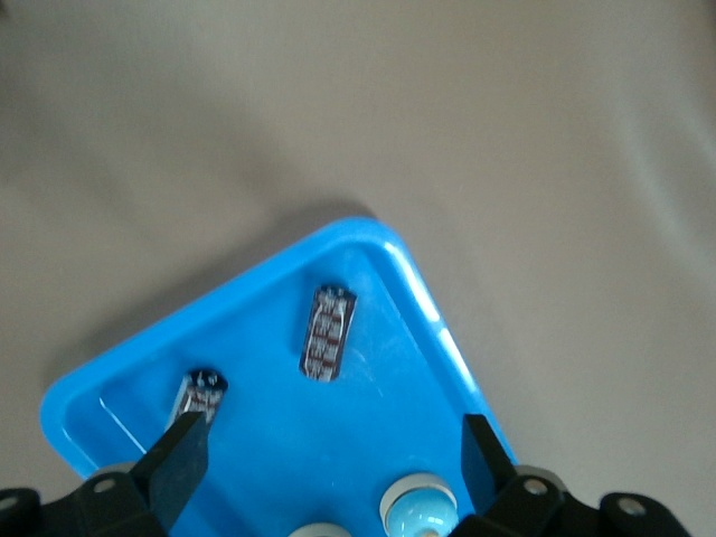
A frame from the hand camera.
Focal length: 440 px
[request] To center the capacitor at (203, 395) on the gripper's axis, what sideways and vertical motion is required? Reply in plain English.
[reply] Shift 9.3 centimeters left and 2.8 centimeters down.
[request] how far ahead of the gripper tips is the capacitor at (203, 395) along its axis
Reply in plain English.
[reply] 11.5 centimeters ahead.
